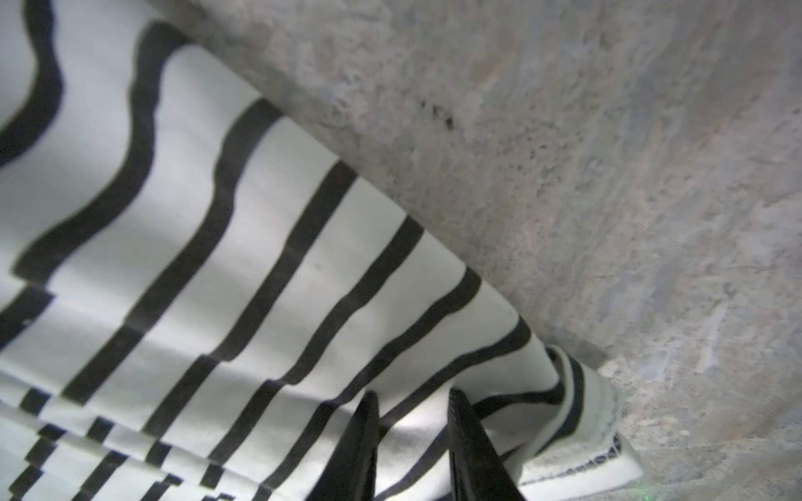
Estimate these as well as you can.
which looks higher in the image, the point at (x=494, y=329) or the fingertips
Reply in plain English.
The point at (x=494, y=329) is higher in the image.

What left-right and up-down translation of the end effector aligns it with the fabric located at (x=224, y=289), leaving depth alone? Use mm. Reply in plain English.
45 millimetres to the left and 48 millimetres up in the end effector's frame.

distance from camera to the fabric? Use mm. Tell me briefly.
I'd estimate 68 millimetres.

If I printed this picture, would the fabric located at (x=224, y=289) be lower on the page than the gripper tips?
No.

